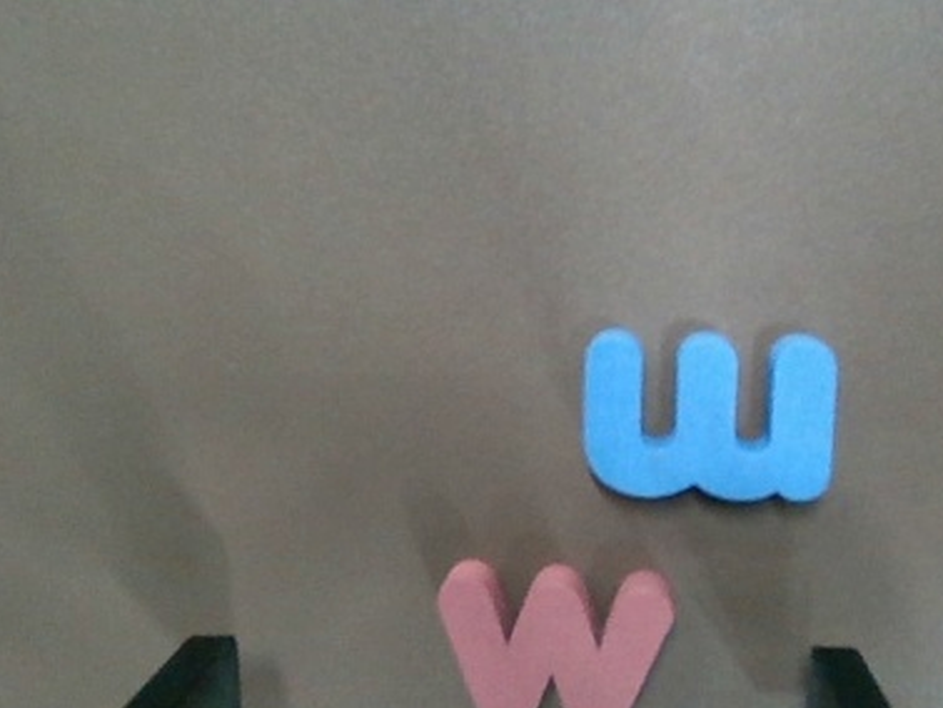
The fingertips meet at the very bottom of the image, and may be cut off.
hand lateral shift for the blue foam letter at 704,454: right: 2.8cm
